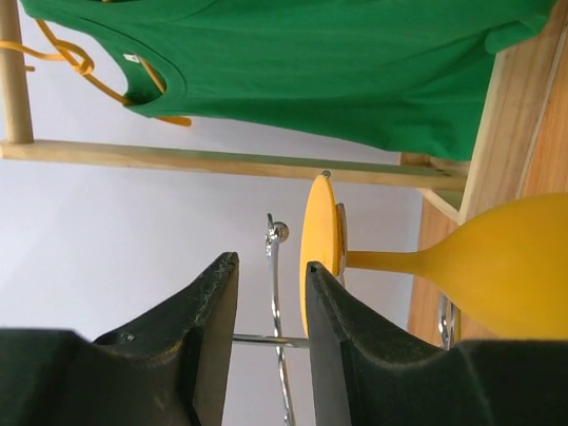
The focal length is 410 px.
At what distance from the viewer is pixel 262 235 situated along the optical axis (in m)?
0.700

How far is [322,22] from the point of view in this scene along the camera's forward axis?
345 millimetres

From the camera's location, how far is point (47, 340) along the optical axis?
0.034 m

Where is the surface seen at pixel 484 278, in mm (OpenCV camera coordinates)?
(86, 28, 178)

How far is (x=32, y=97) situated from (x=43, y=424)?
0.746 metres

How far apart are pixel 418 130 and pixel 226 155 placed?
250mm

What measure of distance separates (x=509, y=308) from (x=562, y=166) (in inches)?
10.36

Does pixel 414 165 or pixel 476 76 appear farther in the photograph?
pixel 414 165

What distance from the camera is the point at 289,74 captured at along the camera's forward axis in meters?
0.460

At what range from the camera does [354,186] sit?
69.6cm

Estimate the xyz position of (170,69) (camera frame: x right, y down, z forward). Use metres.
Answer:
(-0.128, -0.162, 0.459)

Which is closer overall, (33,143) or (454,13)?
(454,13)

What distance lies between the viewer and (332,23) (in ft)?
1.131

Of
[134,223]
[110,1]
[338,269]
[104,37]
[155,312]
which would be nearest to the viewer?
[155,312]

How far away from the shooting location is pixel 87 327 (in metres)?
0.703

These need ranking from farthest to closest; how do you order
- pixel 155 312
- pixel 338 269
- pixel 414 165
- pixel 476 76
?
pixel 414 165
pixel 476 76
pixel 338 269
pixel 155 312

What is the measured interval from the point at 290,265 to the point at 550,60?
1.527 ft

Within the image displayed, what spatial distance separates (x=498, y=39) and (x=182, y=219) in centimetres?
51.0

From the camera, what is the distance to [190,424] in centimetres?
6.9

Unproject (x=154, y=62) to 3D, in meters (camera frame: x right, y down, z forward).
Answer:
(-0.142, -0.164, 0.443)

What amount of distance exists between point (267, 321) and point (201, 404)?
662 mm

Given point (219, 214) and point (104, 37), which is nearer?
point (104, 37)

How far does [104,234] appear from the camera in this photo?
0.682 meters
